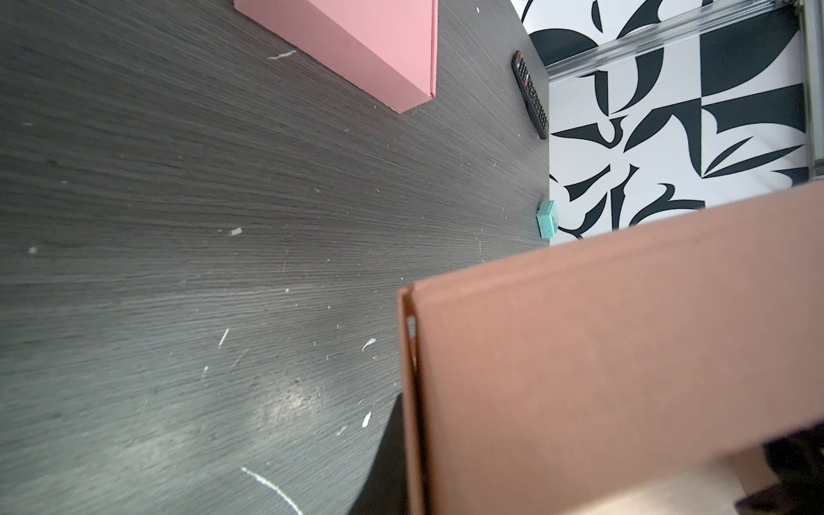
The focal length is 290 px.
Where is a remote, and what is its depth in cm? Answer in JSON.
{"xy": [519, 67], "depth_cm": 53.3}
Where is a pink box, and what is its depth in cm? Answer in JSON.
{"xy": [373, 40], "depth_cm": 20.6}
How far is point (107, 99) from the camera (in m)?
0.131
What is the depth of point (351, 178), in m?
0.240
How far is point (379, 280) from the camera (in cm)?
26.2
